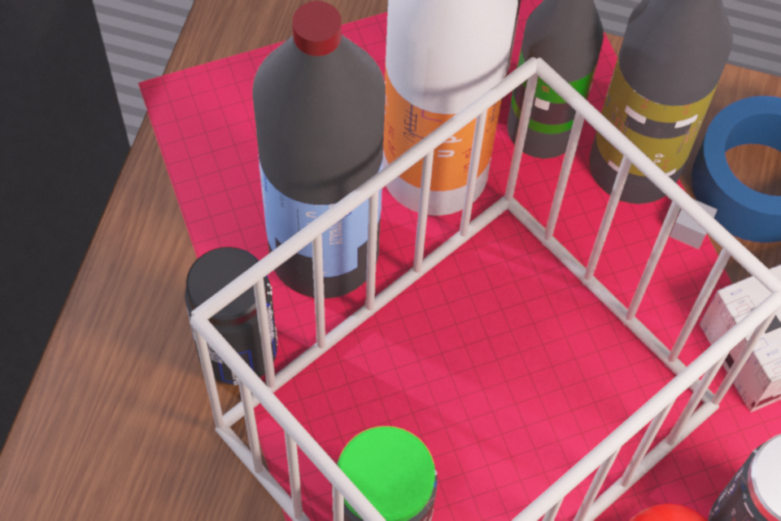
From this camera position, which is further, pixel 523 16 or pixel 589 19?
pixel 523 16

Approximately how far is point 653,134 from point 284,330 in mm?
320

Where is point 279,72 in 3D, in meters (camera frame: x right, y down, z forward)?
(-0.071, -0.119, 0.944)

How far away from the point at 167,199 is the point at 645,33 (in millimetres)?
409

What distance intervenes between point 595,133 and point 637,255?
10.4 cm

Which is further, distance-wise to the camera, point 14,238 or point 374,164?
point 14,238

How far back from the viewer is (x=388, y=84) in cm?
108.5

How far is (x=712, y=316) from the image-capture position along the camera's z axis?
1.136m

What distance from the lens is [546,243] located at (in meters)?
1.185

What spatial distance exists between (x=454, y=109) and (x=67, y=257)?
713 millimetres

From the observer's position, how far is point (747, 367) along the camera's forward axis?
111.0cm

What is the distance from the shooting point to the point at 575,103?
100.8 centimetres

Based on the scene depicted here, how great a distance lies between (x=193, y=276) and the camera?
1036 millimetres

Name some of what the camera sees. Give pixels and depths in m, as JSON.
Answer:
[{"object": "bottle", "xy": [319, 146], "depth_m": 0.958}]

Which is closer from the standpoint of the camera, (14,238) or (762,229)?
(762,229)

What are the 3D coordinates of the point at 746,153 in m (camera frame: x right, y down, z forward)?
(0.296, -0.089, 1.238)

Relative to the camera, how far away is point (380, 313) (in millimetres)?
1163

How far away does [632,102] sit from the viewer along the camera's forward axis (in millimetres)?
1095
